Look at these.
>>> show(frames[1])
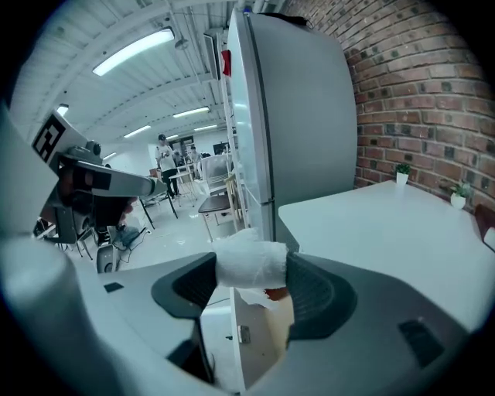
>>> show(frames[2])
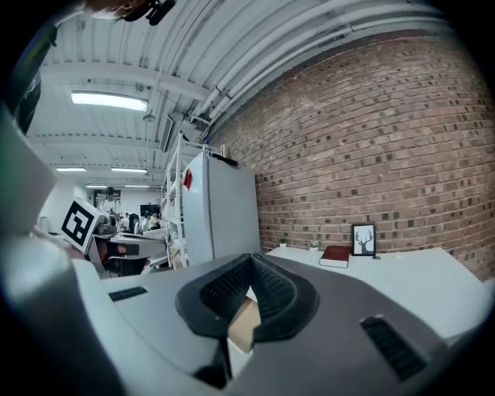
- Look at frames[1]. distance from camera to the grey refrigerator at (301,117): 13.7 inches
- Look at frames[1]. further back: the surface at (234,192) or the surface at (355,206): the surface at (234,192)
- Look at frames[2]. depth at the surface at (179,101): 56.3 inches
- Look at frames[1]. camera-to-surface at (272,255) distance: 3.3 inches
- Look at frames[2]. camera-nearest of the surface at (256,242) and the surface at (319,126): the surface at (319,126)
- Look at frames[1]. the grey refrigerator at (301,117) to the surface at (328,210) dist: 13.1 inches
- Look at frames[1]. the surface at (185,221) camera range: 72.2 inches
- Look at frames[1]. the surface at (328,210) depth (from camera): 9.2 inches
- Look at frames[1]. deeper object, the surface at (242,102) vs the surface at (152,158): the surface at (152,158)
